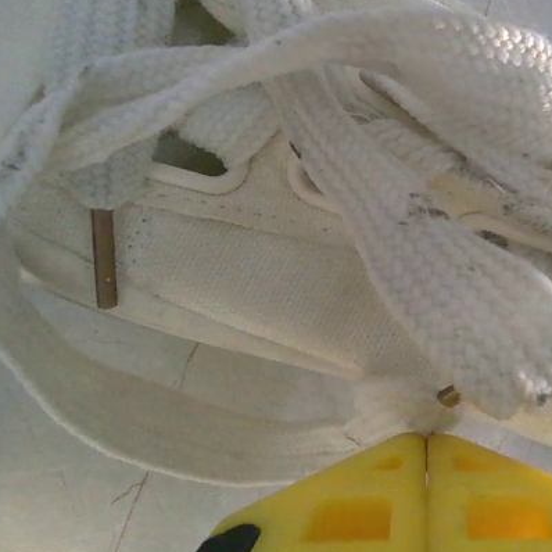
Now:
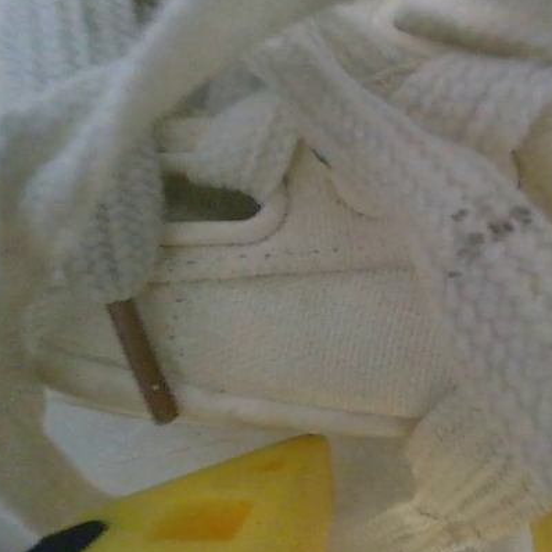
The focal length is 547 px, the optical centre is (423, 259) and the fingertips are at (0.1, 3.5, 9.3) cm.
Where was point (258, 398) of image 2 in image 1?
[184, 308]
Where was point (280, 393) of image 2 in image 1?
[203, 308]
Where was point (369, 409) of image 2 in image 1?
[266, 335]
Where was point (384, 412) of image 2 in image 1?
[276, 340]
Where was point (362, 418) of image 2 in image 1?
[258, 340]
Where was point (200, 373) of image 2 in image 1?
[144, 278]
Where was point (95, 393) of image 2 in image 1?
[49, 271]
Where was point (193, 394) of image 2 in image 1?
[133, 292]
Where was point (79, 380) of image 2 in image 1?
[41, 259]
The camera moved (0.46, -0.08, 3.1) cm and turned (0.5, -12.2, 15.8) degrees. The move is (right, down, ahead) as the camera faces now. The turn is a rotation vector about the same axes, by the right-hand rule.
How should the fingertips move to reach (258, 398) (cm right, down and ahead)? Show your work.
Match in image 1: (184, 308)
Lens distortion: small
Without the rotation = (184, 308) rotated by (-0.5, 12.2, -15.8) degrees = (332, 354)
Disparity in x = 332 − 258 = 74 px
Pixels from centre = 332 − 423 = -91 px
Depth = (focal length × move right − pixels from centre × move ahead) / disparity = (547 × 0.46 − (-91) × 3.1) / 74 = (251.62 − (-282.1)) / 74 = 533.72 / 74 = 7.2 cm
Right of the camera = (x − centre x) × depth / focal length = (258 − 423) × 7.2 / 547 = -2.2 cm
Down from the camera = (y − centre y) × depth / focal length = (398 − 259) × 7.2 / 547 = 1.8 cm
From the fingertips = (right, down, depth) − fingertips = (-2.2, 1.8, 7.2) − (0.1, 3.5, 9.3) = (-2.3, -1.7, -2.1) cm
Between the fingers? no
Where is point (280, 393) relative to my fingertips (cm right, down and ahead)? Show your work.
Match in image 1: (203, 308)
Lens distortion: small
Without the rotation = (203, 308) rotated by (-0.5, 12.2, -15.8) degrees = (348, 349)
Disparity in x = 348 − 280 = 68 px
Pixels from centre = 348 − 423 = -75 px
Depth = (focal length × move right − pixels from centre × move ahead) / disparity = (547 × 0.46 − (-75) × 3.1) / 68 = (251.62 − (-232.5)) / 68 = 484.12 / 68 = 7.1 cm
Right of the camera = (x − centre x) × depth / focal length = (280 − 423) × 7.1 / 547 = -1.9 cm
Down from the camera = (y − centre y) × depth / focal length = (393 − 259) × 7.1 / 547 = 1.7 cm
From the fingertips = (right, down, depth) − fingertips = (-1.9, 1.7, 7.1) − (0.1, 3.5, 9.3) = (-2.0, -1.8, -2.2) cm
Between the fingers? no
